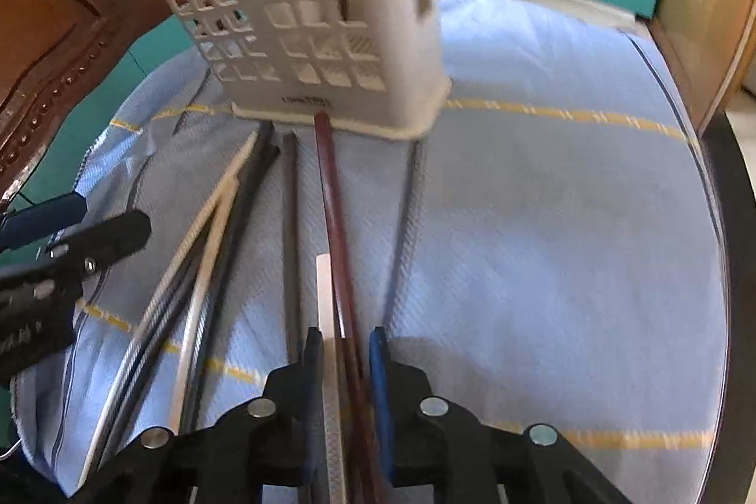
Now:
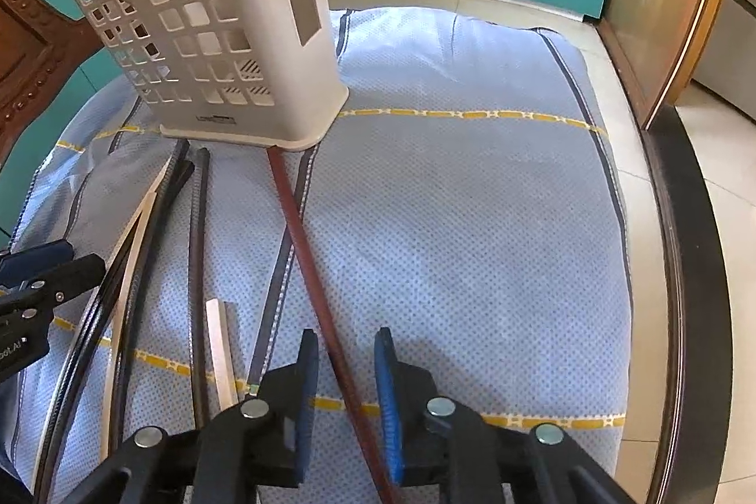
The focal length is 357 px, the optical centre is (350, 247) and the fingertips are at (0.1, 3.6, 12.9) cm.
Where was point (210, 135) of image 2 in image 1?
[297, 119]
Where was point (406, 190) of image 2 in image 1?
[528, 194]
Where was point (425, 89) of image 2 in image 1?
[530, 85]
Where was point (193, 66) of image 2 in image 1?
[287, 39]
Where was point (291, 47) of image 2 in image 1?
[407, 24]
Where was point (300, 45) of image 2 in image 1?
[415, 23]
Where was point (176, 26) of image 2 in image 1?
out of view
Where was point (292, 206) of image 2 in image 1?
[405, 204]
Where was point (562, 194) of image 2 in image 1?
[671, 207]
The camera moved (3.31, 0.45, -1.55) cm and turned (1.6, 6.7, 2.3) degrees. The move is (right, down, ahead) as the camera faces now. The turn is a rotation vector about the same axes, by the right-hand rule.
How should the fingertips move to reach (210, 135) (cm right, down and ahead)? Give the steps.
In image 1: (297, 119)
Lens distortion: too large to triangulate
Depth by eye: about 20.6 cm
Right of the camera: about -8.9 cm
Down from the camera: about -7.1 cm
From the fingertips = (right, down, depth) - fingertips = (-8.9, -7.1, 20.6) - (0.1, 3.6, 12.9) = (-9.0, -10.7, 7.7) cm
Between the fingers? no
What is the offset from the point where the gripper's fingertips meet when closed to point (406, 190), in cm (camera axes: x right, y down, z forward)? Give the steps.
In image 1: (528, 194)
Lens distortion: too large to triangulate
Depth by eye: about 16.5 cm
Right of the camera = (x - centre x) * depth / focal length = (406 - 350) * 16.5 / 357 = 2.6 cm
Down from the camera = (y - centre y) * depth / focal length = (190 - 247) * 16.5 / 357 = -2.6 cm
From the fingertips = (right, down, depth) - fingertips = (2.6, -2.6, 16.5) - (0.1, 3.6, 12.9) = (2.5, -6.2, 3.6) cm
Between the fingers? no
